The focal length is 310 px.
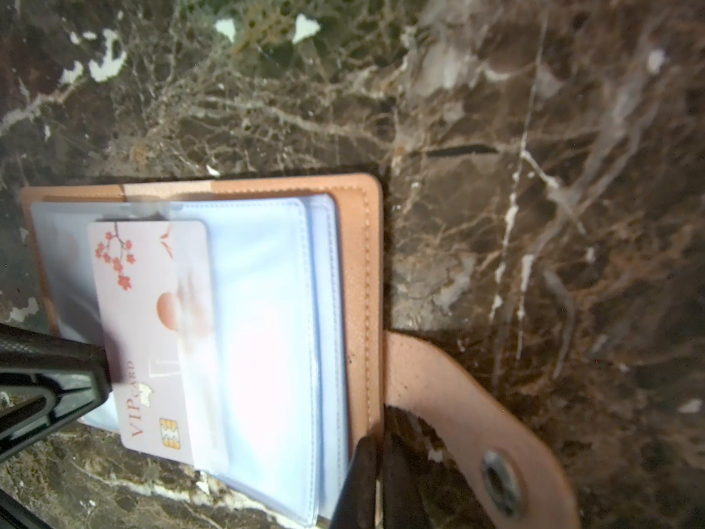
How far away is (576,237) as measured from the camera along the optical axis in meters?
0.066

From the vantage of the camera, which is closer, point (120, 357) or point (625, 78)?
point (625, 78)

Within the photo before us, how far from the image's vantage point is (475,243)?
7.6cm

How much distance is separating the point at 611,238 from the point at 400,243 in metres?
0.049

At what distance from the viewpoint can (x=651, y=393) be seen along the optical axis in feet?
0.207

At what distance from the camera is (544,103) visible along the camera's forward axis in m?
0.066

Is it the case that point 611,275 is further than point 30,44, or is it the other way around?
point 30,44

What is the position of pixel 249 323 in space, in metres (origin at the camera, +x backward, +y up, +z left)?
(-0.098, -0.018, 0.032)

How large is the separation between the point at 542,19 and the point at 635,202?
0.042 meters

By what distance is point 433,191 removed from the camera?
7.9cm

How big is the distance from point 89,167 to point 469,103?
0.493ft

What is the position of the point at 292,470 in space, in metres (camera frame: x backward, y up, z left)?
(-0.098, -0.062, 0.019)

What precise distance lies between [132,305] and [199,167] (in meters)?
0.054

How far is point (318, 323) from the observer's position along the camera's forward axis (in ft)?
0.291

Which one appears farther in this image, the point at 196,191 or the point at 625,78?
the point at 196,191

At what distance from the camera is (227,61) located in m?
0.101

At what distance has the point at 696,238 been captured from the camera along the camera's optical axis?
5.7cm

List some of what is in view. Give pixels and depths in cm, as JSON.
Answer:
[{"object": "whitish credit card", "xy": [153, 325], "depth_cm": 11.6}, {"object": "snap strap", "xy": [473, 419], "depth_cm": 7.9}]
